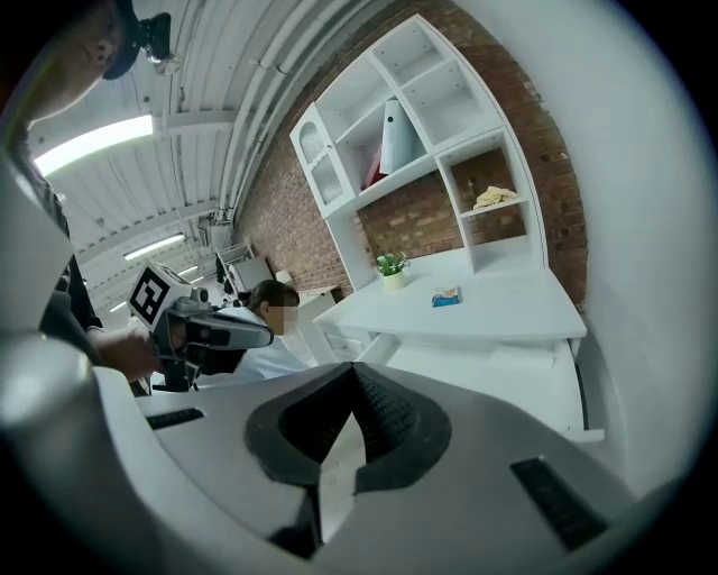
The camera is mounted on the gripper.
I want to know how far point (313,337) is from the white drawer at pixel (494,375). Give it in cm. 139.6 cm.
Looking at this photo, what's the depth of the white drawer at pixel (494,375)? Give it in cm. 32.4 cm.
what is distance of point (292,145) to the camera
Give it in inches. 53.6 in.
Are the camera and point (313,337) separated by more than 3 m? No.
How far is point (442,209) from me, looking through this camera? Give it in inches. 33.3 in.
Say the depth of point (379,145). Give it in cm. 80.8 cm.
